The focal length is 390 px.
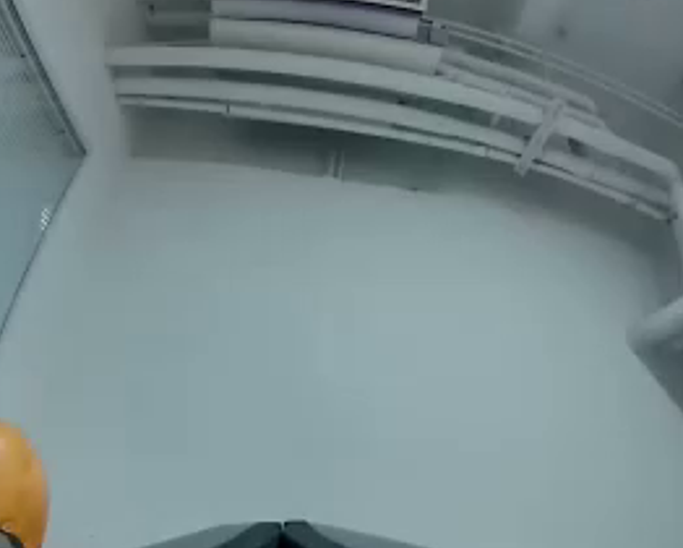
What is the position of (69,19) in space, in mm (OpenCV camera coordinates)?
(-1041, -1062, 1236)

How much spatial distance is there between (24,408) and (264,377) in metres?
0.962

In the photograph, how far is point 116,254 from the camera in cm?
162.9

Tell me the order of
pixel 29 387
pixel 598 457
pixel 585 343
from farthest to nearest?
pixel 585 343 > pixel 598 457 > pixel 29 387

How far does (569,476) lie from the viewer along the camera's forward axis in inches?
56.31

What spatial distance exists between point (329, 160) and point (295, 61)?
57.2 cm

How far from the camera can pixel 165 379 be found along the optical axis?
1.393 m

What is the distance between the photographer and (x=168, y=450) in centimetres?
126.6

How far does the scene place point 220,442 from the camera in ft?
4.312

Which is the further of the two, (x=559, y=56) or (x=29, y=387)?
(x=559, y=56)

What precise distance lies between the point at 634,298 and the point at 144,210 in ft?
8.448

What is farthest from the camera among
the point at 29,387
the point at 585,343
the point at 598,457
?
the point at 585,343

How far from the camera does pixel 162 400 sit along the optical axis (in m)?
1.352

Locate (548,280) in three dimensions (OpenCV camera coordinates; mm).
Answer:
(1028, 15, 1875)

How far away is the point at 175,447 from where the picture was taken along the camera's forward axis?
4.187 feet

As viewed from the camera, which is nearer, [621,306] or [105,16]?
[105,16]

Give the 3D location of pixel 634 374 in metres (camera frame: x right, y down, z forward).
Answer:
(1.461, 0.449, 1.702)

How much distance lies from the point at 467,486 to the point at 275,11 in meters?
2.070

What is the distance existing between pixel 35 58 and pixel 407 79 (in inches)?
57.14

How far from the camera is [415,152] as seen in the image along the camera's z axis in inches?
85.01

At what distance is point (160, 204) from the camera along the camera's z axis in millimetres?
1794

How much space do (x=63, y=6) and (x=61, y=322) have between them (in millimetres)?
1301

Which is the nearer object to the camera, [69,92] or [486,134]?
[69,92]
